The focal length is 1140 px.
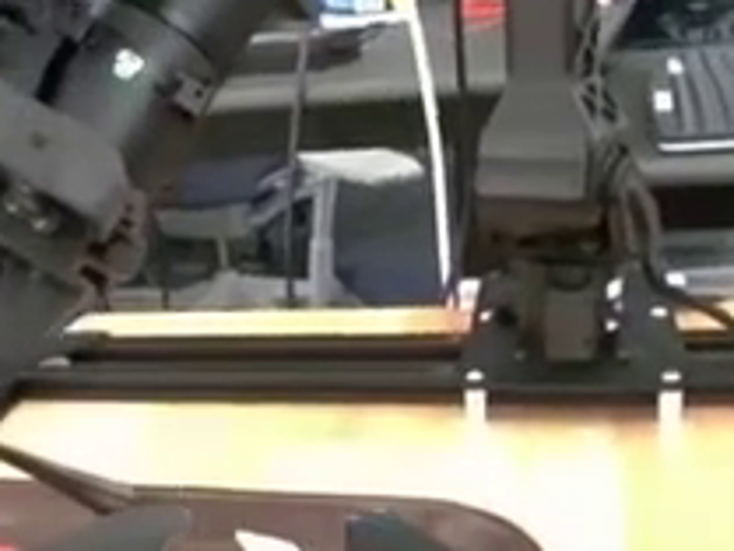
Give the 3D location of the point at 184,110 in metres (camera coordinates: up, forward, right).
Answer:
(0.056, 0.386, -0.062)

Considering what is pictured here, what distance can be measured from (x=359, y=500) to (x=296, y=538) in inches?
1.50

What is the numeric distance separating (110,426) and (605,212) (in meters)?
0.33

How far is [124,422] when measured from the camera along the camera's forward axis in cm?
72.8

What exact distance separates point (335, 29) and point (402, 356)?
50.4 cm

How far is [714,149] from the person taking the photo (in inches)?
38.53

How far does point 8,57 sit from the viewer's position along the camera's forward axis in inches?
14.76

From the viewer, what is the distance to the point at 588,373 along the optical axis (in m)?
0.71

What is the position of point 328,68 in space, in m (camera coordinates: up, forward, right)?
(0.195, 1.109, -0.041)

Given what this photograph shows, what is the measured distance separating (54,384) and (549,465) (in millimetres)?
346

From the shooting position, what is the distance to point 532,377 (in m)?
0.71

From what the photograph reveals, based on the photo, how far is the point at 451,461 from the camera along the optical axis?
0.66 m

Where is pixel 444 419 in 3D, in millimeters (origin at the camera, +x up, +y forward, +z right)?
(-88, 710, 44)

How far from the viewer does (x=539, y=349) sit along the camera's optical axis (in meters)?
0.73

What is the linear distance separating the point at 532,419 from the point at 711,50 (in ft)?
2.52

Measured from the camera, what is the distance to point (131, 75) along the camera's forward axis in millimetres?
377

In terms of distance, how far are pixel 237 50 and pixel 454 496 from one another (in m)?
0.30

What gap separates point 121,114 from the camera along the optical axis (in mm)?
375
